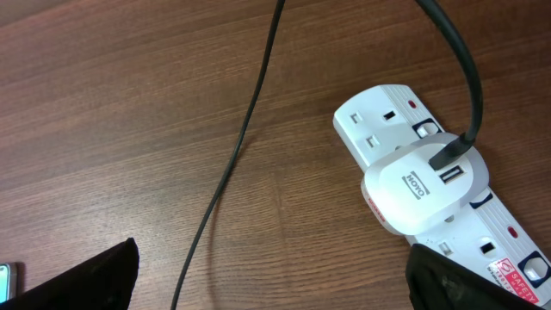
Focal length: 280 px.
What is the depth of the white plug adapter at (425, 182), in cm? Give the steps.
Actual size ≈ 4.7 cm
Endpoints: (406, 146), (445, 218)
Apparent size = √((445 − 406)² + (218 − 146)²) = 82 px
Distance = focal length × actual size / apparent size = 280 × 4.7 / 82 = 16.0 cm
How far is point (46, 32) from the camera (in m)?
0.346
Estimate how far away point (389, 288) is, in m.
0.203
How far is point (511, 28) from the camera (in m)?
0.236
